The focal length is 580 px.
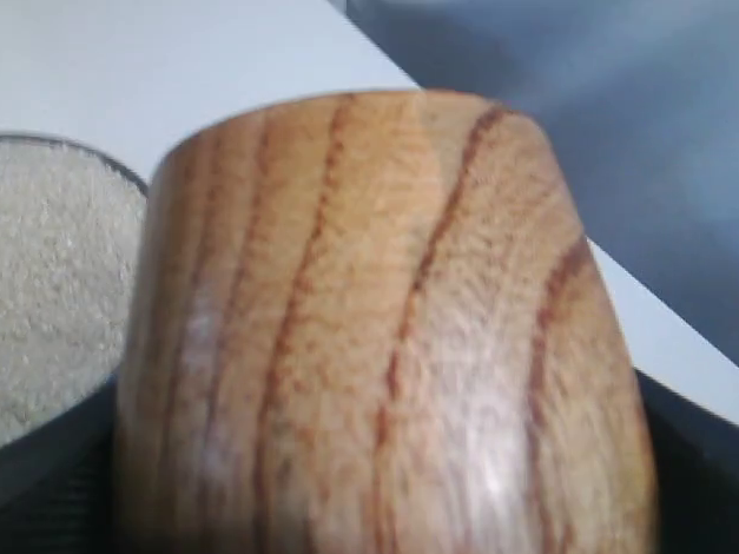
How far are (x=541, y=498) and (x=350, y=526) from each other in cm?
2.2

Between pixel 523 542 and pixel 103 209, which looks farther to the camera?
pixel 103 209

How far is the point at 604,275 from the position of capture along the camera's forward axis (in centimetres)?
42.2

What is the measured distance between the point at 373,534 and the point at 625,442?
3.8cm

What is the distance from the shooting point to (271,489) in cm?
6.4

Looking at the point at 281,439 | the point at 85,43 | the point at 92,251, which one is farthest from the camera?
the point at 85,43

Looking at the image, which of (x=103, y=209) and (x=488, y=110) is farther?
(x=103, y=209)

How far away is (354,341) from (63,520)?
0.04m

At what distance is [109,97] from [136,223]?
0.619 feet

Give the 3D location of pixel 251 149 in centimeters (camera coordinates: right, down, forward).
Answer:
(-1.6, -1.7, 7.6)

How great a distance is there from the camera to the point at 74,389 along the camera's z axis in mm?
293

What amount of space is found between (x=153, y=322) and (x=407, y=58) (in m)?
0.82

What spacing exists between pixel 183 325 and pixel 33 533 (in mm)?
29

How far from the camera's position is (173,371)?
7.2cm

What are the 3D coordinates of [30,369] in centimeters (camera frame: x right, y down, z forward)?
(-17.5, 4.8, 30.5)

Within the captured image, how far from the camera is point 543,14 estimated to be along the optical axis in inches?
24.55

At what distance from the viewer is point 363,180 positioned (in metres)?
0.07

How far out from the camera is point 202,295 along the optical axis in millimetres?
73

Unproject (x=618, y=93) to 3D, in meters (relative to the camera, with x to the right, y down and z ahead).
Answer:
(0.257, -0.189, 0.598)

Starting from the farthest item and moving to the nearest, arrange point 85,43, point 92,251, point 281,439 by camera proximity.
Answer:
point 85,43 → point 92,251 → point 281,439

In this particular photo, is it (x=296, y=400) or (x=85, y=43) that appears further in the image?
(x=85, y=43)

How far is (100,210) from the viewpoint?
0.36 m

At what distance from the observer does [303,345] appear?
0.07 meters
